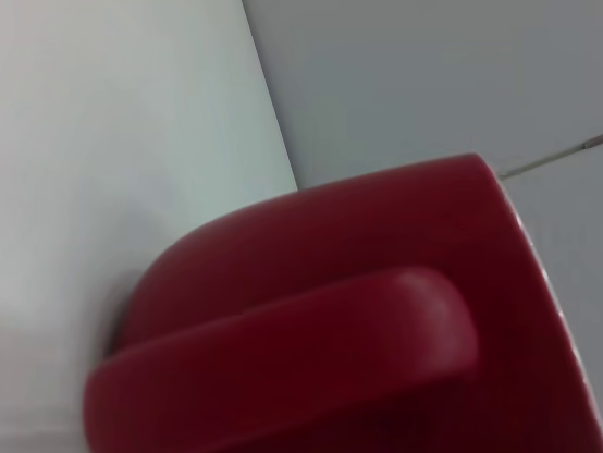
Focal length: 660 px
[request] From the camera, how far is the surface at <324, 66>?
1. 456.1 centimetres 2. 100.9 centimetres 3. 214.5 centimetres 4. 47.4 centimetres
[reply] 4.
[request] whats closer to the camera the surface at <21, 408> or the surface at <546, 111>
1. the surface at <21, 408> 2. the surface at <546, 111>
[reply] 1.
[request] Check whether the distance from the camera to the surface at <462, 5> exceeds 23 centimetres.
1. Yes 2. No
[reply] 1.
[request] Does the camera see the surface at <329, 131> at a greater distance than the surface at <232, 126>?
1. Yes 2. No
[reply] 1.
